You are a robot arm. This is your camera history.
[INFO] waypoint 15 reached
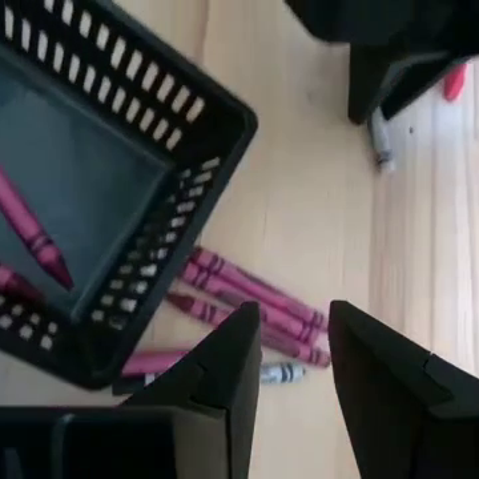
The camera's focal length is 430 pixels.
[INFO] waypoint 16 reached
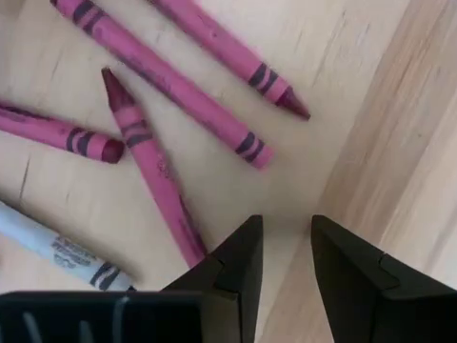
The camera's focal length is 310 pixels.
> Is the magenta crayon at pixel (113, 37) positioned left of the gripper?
Yep
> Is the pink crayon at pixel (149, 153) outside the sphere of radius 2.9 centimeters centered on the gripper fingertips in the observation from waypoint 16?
Yep
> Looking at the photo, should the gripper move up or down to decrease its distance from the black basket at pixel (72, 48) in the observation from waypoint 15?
Up
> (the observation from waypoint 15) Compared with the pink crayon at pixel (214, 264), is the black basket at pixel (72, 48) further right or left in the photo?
Left
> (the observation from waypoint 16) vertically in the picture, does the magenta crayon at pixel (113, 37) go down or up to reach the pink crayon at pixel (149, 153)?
Down
